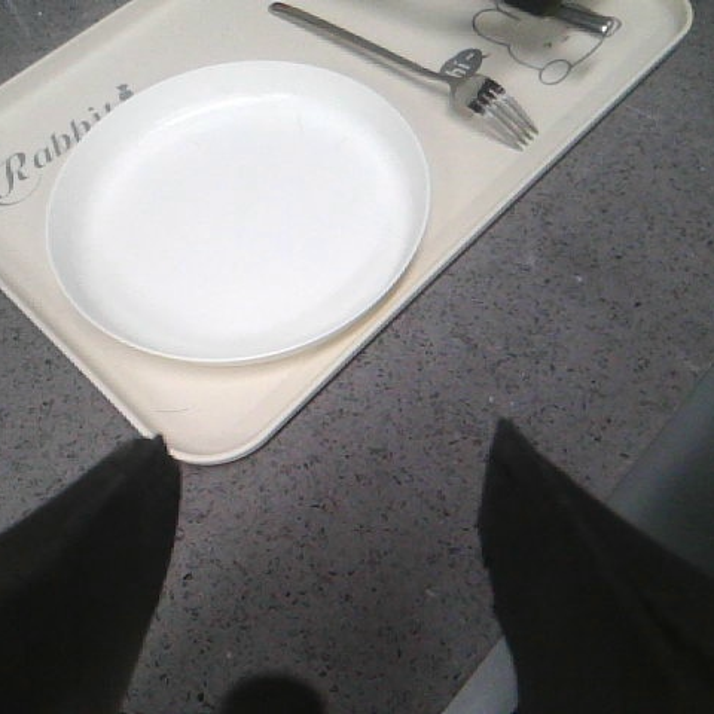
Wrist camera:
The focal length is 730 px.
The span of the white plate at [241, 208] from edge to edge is 18.2 centimetres.
